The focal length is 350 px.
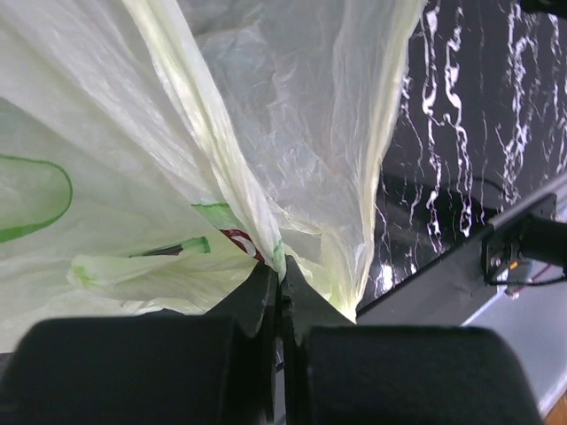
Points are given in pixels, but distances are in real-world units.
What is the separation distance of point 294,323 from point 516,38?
1.615 ft

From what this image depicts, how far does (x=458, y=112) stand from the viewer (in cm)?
37.7

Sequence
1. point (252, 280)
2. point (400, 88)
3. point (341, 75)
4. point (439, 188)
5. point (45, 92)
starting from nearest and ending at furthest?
point (252, 280)
point (45, 92)
point (341, 75)
point (400, 88)
point (439, 188)

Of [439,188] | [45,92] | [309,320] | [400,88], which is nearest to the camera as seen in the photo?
[309,320]

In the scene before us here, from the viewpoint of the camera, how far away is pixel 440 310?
437 millimetres

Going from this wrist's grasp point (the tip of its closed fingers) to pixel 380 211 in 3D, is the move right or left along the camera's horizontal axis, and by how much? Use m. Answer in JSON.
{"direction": "right", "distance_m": 0.097}

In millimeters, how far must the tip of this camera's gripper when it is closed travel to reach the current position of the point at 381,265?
238

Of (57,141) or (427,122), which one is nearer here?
(57,141)

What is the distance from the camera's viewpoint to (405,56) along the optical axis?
1.037 feet

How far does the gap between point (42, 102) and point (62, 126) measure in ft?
0.052

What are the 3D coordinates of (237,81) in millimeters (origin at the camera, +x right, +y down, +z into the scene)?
(-35, -101, 258)

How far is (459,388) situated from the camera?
31 mm

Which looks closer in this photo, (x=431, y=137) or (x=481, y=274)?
(x=431, y=137)

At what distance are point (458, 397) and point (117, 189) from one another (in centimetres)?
23.8

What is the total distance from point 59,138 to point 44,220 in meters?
0.052

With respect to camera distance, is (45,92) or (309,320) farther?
(45,92)

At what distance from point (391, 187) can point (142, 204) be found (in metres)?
0.231

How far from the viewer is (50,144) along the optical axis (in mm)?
208

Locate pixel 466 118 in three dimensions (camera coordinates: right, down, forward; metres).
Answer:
(0.206, -0.111, 0.388)

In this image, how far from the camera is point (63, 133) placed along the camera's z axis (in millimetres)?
209

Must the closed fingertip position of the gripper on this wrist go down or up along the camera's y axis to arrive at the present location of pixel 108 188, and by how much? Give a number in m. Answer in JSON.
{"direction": "up", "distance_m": 0.038}

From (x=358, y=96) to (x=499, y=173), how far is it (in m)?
0.268

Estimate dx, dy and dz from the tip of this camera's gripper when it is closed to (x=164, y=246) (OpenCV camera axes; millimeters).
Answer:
(-82, 2, 91)

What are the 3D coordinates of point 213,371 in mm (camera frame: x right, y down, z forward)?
(-7, 15, 32)

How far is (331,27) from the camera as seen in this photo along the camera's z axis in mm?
280

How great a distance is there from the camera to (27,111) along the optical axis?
0.646 feet

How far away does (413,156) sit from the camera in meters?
0.352
